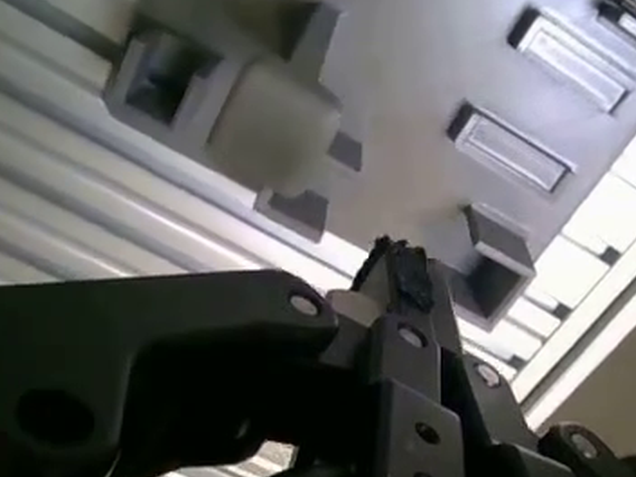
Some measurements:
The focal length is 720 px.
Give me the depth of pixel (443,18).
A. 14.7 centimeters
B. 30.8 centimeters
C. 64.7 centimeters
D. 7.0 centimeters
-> B. 30.8 centimeters
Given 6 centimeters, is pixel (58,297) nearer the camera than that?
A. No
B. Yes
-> A. No
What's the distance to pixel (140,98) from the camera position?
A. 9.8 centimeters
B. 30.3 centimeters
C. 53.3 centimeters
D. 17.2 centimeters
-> B. 30.3 centimeters
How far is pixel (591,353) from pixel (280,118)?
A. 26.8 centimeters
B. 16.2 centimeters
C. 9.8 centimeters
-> A. 26.8 centimeters
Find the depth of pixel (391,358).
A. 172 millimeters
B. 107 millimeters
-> B. 107 millimeters
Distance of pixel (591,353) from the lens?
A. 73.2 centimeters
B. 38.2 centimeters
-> B. 38.2 centimeters
